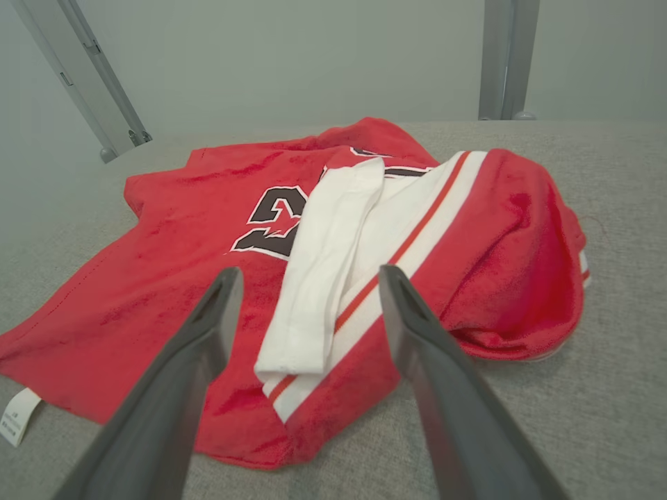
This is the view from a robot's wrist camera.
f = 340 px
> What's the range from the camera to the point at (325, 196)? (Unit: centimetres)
The camera is 19.7 cm from the point at (325, 196).
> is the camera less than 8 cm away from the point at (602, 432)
Nope.
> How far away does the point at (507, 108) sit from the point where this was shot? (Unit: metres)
Somewhere near 0.616 m.
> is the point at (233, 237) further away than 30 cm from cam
Nope.
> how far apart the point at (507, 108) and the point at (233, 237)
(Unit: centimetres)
Roughly 56.8 cm.
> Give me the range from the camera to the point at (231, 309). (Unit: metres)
The camera is 0.091 m from the point at (231, 309).
